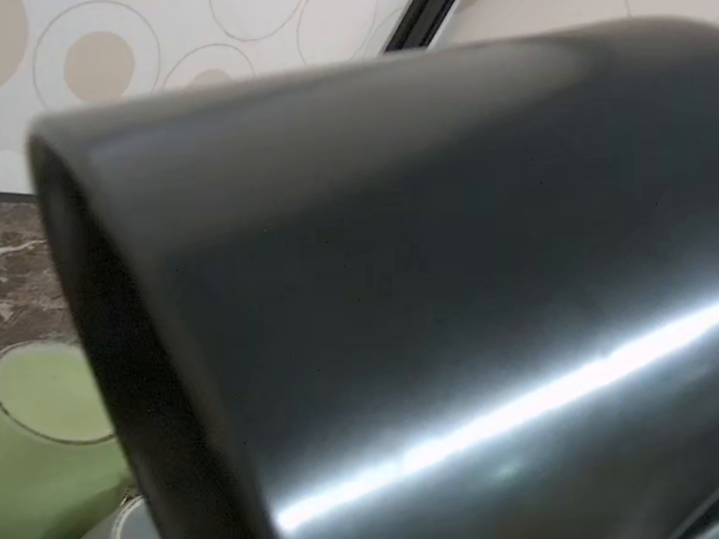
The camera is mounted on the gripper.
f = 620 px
Q: How much farther off is point 78,459 than point 718,322?
A: approximately 181 mm
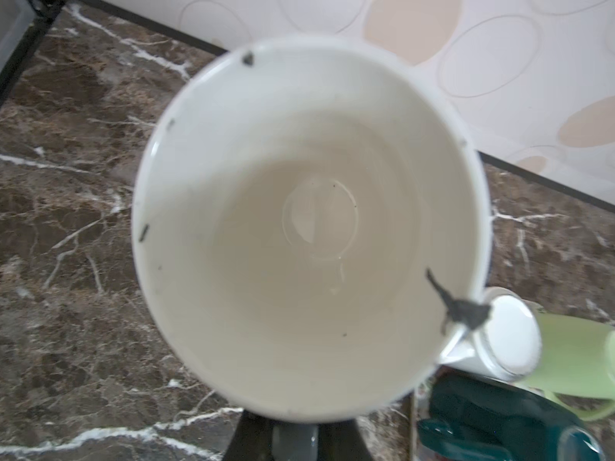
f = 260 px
Q: How much farther off is point 572,221 than point 82,444?
A: approximately 263 mm
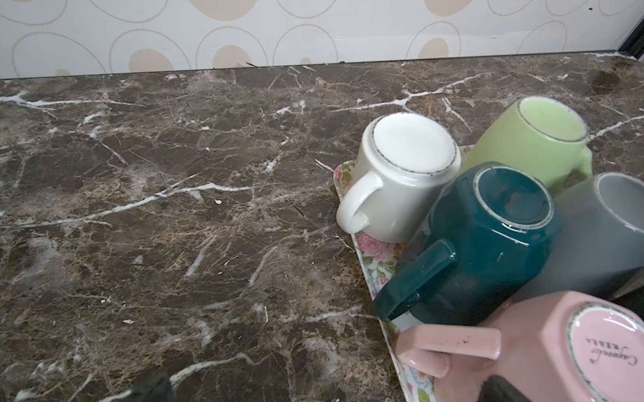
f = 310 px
Q: How much farther off is point 254,7 than point 505,332?
A: approximately 279 mm
